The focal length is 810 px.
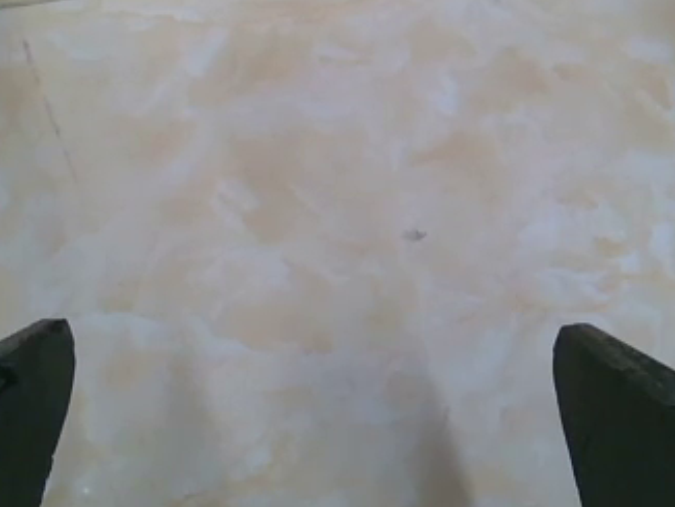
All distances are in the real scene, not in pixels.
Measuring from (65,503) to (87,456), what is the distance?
0.012 meters

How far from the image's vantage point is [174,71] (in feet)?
0.890

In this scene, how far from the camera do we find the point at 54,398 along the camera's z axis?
14.4 cm

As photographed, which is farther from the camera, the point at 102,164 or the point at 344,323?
the point at 102,164

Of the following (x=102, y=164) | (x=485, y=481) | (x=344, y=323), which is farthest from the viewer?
(x=102, y=164)

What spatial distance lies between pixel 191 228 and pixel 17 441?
0.120m

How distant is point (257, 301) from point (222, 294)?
10 mm

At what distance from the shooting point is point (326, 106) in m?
0.264

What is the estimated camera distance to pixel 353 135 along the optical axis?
258 millimetres

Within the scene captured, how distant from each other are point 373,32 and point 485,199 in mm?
78

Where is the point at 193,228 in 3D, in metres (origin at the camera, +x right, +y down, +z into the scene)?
(-0.042, -0.007, 0.239)

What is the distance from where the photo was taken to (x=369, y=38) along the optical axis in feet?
0.918

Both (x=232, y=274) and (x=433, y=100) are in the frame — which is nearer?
(x=232, y=274)

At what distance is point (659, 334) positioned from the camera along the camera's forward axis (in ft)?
0.733

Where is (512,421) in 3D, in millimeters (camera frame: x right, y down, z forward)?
(45, 43, 210)

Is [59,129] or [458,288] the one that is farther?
[59,129]

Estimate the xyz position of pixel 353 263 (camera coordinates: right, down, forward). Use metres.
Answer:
(0.004, 0.003, 0.234)

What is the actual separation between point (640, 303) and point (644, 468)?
0.127 metres

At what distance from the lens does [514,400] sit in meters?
0.213

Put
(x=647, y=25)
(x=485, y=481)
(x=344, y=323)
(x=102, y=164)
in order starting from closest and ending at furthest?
(x=485, y=481) < (x=344, y=323) < (x=102, y=164) < (x=647, y=25)

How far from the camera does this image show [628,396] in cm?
11.6

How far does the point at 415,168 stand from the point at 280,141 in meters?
0.043

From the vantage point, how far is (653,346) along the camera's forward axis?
8.73 inches
